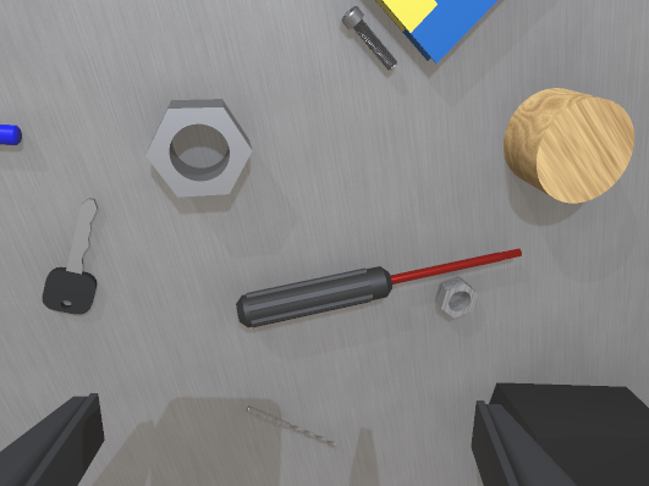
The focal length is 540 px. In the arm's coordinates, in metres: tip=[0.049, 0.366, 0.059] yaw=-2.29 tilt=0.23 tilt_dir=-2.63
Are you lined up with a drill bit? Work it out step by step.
Drill bit: pixel (287, 425)
Going straight down, the gripper lands at: (252, 222)
Gap right in the image ≈ 0.013 m
Gap up in the image ≈ -0.109 m
Image right, in the arm's axes = (cos(yaw), sin(yaw)) = (cos(-2.29), sin(-2.29)) = (-0.659, -0.752)
Image up, in the arm's axes = (-sin(yaw), cos(yaw)) = (0.752, -0.659)
Move = gap right * image right + gap up * image up = 0.013 * (-0.659, -0.752) + (-0.109) * (0.752, -0.659) = (-0.091, 0.062) m
New position = tip + move = (0.049, 0.366) + (-0.091, 0.062) = (-0.042, 0.428) m
Length of the move = sqrt((-0.091)^2 + 0.062^2) = 0.110 m
Lined up (within 0.02 m)? 0.110 >= 0.02, so no
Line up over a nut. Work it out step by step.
Nut: pixel (191, 175)
Going straight down, the gripper lands at: (252, 222)
Gap right in the image ≈ -0.022 m
Gap up in the image ≈ 0.025 m
Image right, in the arm's axes = (cos(yaw), sin(yaw)) = (cos(-2.29), sin(-2.29)) = (-0.659, -0.752)
Image up, in the arm's axes = (-sin(yaw), cos(yaw)) = (0.752, -0.659)
Move = gap right * image right + gap up * image up = -0.022 * (-0.659, -0.752) + 0.025 * (0.752, -0.659) = (0.033, 0.000) m
New position = tip + move = (0.049, 0.366) + (0.033, 0.000) = (0.082, 0.366) m
Length of the move = sqrt(0.033^2 + 0.000^2) = 0.033 m
Lined up before moving (within 0.02 m)? 0.033 >= 0.02, so no
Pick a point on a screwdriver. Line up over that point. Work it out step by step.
Screwdriver: pixel (340, 291)
Going straight down, the gripper lands at: (252, 222)
Gap right in the image ≈ 0.036 m
Gap up in the image ≈ -0.029 m
Image right, in the arm's axes = (cos(yaw), sin(yaw)) = (cos(-2.29), sin(-2.29)) = (-0.659, -0.752)
Image up, in the arm's axes = (-sin(yaw), cos(yaw)) = (0.752, -0.659)
Move = gap right * image right + gap up * image up = 0.036 * (-0.659, -0.752) + (-0.029) * (0.752, -0.659) = (-0.046, -0.008) m
New position = tip + move = (0.049, 0.366) + (-0.046, -0.008) = (0.003, 0.358) m
Length of the move = sqrt((-0.046)^2 + (-0.008)^2) = 0.047 m
Lined up before moving (within 0.02 m)? 0.047 >= 0.02, so no
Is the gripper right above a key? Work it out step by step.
Key: pixel (73, 275)
Going straight down, the gripper lands at: (252, 222)
Gap right in the image ≈ -0.071 m
Gap up in the image ≈ -0.017 m
Image right, in the arm's axes = (cos(yaw), sin(yaw)) = (cos(-2.29), sin(-2.29)) = (-0.659, -0.752)
Image up, in the arm's axes = (-sin(yaw), cos(yaw)) = (0.752, -0.659)
Move = gap right * image right + gap up * image up = -0.071 * (-0.659, -0.752) + (-0.017) * (0.752, -0.659) = (0.034, 0.065) m
New position = tip + move = (0.049, 0.366) + (0.034, 0.065) = (0.083, 0.431) m
Length of the move = sqrt(0.034^2 + 0.065^2) = 0.073 m
Lined up (within 0.02 m)? 0.073 >= 0.02, so no
